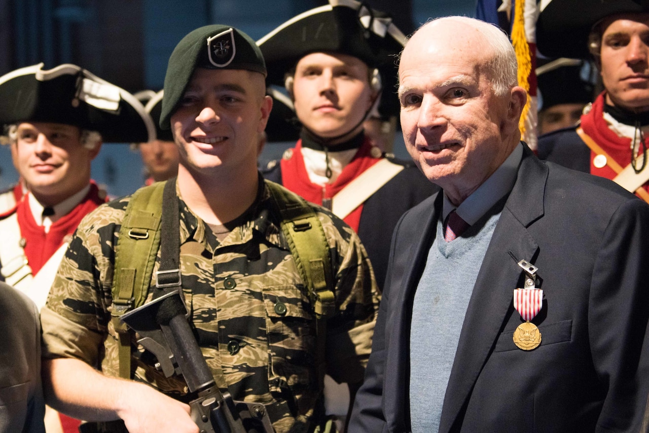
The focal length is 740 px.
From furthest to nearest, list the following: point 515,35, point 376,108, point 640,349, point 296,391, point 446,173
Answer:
1. point 376,108
2. point 515,35
3. point 296,391
4. point 446,173
5. point 640,349

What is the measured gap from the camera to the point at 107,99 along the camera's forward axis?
3.55m

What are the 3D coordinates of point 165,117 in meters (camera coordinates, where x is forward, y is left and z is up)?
(2.29, 0.49, 0.31)

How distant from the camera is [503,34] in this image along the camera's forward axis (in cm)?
192

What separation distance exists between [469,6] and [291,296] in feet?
10.2

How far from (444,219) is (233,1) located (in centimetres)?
357

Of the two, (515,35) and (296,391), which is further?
(515,35)

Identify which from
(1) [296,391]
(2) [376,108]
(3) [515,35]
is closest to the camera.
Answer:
(1) [296,391]

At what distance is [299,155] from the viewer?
11.4 ft

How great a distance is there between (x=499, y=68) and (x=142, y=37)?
13.4 feet

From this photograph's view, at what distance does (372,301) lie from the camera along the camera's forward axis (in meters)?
2.43

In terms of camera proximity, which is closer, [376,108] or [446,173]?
[446,173]

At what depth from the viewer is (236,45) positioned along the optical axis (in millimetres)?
2291

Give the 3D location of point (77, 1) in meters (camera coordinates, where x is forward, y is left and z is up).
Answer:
(5.52, 1.83, 1.60)

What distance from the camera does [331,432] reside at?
2.32m

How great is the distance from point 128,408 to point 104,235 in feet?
1.73

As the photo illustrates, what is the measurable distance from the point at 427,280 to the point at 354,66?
158 cm

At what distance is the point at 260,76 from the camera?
243 centimetres

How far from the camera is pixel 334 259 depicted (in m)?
2.37

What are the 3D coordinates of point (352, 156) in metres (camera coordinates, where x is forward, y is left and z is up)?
(3.44, -0.13, 0.28)

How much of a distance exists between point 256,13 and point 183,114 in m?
2.90

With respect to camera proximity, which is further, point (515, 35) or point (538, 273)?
point (515, 35)

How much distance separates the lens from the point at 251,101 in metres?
2.37
